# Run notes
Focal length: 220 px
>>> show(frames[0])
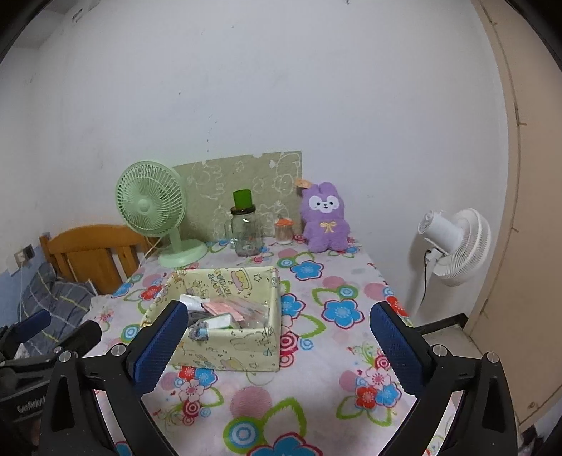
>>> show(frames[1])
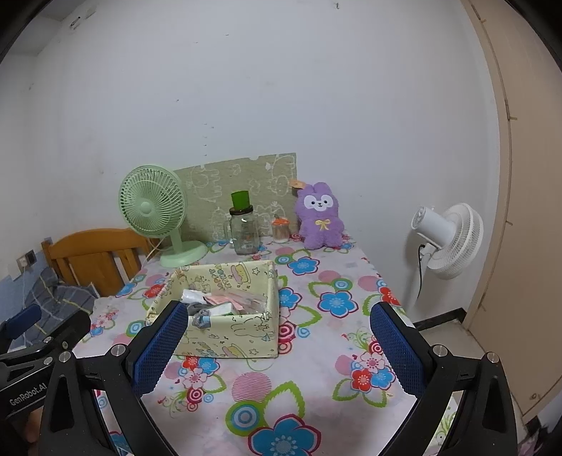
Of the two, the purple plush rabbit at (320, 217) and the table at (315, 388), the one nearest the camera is the table.
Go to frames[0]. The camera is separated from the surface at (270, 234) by 766mm.
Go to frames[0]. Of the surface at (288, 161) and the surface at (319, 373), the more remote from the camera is the surface at (288, 161).
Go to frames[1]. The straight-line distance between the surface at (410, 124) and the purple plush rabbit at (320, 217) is 523mm.
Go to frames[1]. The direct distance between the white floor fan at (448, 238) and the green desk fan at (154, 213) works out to 919mm.
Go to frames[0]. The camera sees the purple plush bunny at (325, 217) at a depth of 617mm.
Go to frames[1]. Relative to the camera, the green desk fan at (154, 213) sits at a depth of 523mm.
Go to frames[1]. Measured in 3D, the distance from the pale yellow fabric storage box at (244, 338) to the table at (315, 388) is 124mm.
